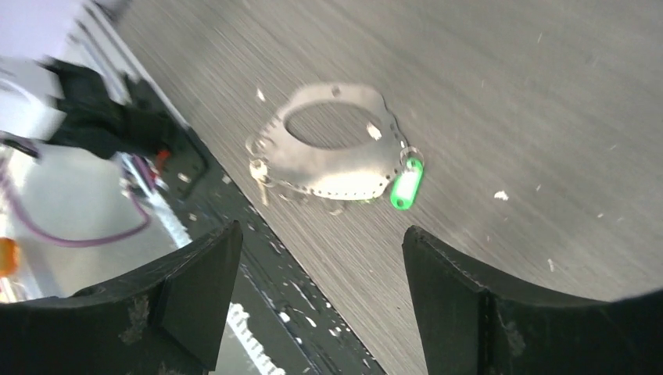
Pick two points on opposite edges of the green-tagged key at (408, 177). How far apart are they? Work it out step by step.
Actual size ≈ 5.0 cm
Edge pixels: (399, 209), (415, 158)
Size in pixels = sqrt((415 - 399)^2 + (209 - 158)^2) = 53 px
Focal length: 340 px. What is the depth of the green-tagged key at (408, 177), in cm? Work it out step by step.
Distance = focal length * actual size / size in pixels = 340 * 5.0 / 53 = 32.1 cm
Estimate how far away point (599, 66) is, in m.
0.251
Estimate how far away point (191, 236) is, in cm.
44.2
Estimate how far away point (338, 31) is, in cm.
35.3
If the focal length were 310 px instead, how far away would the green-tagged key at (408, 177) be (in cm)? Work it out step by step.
Distance = focal length * actual size / size in pixels = 310 * 5.0 / 53 = 29.2 cm
